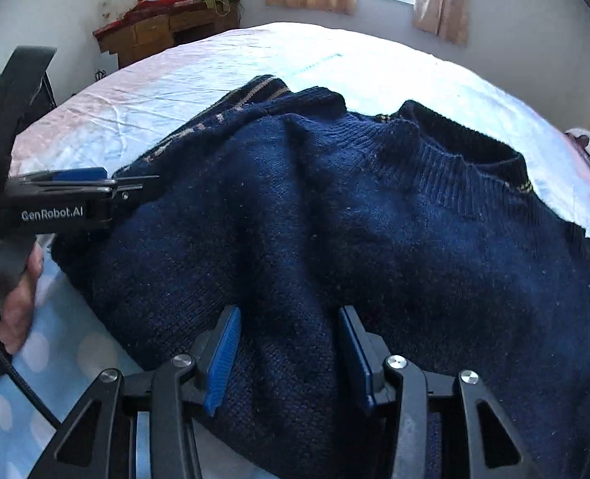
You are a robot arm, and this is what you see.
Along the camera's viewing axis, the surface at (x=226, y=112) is 20 centimeters out.
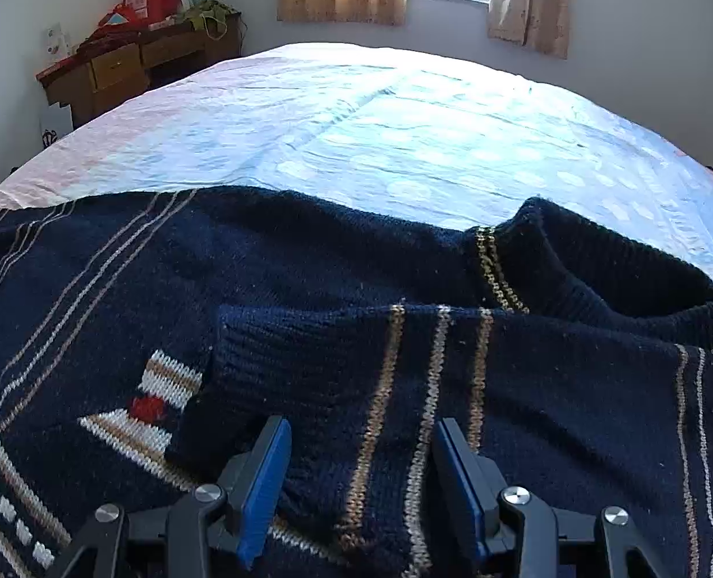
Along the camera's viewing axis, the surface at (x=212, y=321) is 15 centimeters out.
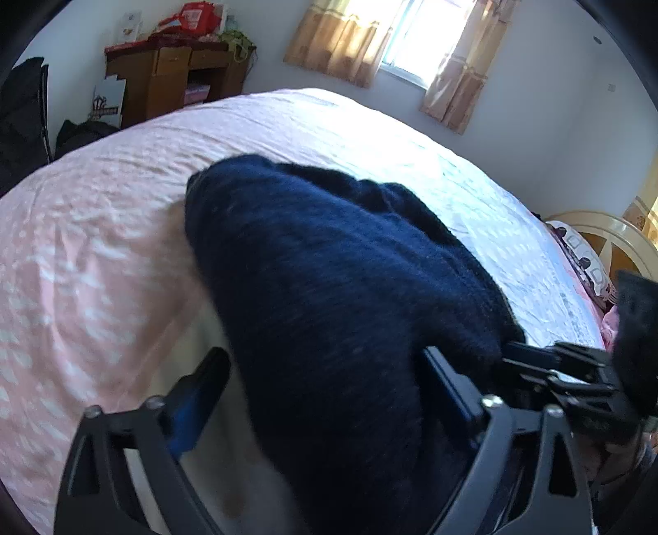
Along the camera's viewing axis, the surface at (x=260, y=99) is 55 centimeters out.
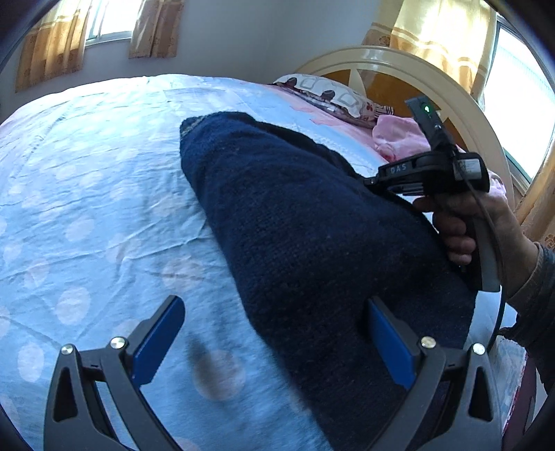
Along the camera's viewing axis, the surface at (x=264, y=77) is 174 centimeters out.
